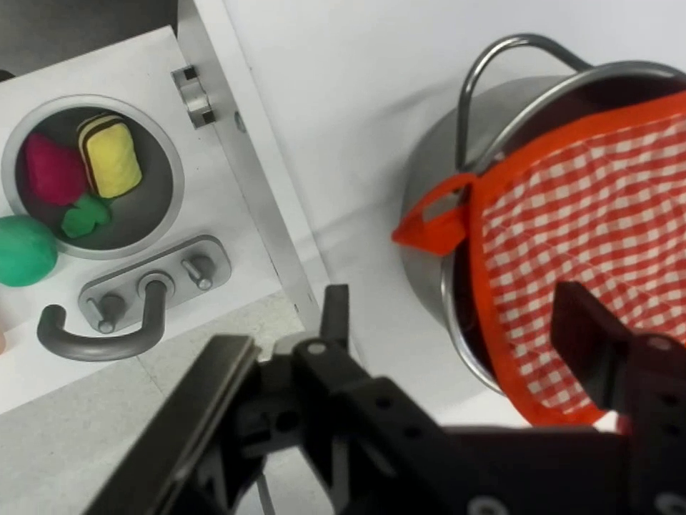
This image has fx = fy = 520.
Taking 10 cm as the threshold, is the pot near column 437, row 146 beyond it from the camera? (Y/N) Y.
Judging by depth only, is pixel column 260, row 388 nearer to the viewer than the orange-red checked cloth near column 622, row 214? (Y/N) Y.
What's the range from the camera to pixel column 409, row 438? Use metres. 0.082 m.
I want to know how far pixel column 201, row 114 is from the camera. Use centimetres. 41.6 cm.
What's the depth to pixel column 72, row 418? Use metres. 1.110 m.
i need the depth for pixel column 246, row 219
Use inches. 23.3 in.
